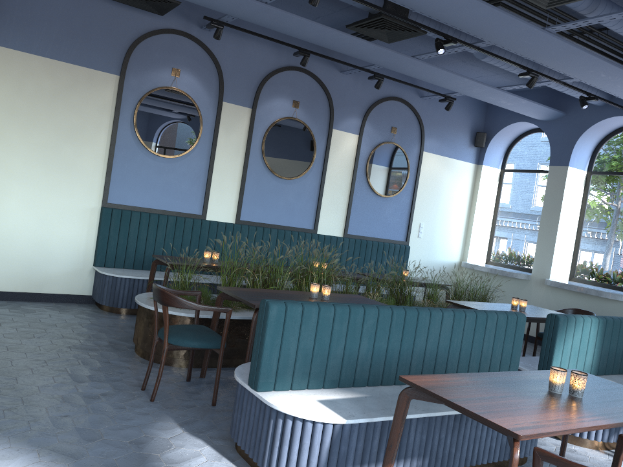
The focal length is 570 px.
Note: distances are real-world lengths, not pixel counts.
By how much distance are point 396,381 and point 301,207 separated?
4702 mm

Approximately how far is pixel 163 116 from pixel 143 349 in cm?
318

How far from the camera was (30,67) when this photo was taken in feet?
20.1

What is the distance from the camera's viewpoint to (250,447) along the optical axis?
10.4 ft

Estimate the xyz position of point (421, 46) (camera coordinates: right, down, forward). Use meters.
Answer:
(1.49, -2.54, 7.79)

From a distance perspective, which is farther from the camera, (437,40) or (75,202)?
(75,202)

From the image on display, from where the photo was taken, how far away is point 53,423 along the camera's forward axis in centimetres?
338

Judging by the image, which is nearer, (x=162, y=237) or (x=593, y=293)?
(x=162, y=237)

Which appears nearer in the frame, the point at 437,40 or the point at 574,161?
the point at 437,40

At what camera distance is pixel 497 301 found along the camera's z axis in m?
9.26

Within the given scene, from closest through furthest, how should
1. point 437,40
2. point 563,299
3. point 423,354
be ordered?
1. point 423,354
2. point 437,40
3. point 563,299

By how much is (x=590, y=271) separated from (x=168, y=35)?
676cm

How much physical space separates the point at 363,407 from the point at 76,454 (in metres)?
1.56

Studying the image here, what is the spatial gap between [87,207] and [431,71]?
4.48m

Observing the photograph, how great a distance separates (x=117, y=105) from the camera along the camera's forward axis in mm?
6615

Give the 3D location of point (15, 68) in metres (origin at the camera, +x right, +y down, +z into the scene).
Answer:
(-3.14, -1.75, 6.04)

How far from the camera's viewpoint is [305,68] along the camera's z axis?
7896 mm

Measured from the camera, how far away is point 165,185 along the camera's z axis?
7.05 meters

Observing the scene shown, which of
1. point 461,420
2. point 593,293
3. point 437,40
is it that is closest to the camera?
point 461,420

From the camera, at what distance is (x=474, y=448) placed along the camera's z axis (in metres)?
3.51

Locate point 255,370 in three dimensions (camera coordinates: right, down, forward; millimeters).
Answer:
(-306, 752, 3155)

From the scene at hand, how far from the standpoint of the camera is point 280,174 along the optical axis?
310 inches

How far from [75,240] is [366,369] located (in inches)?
172
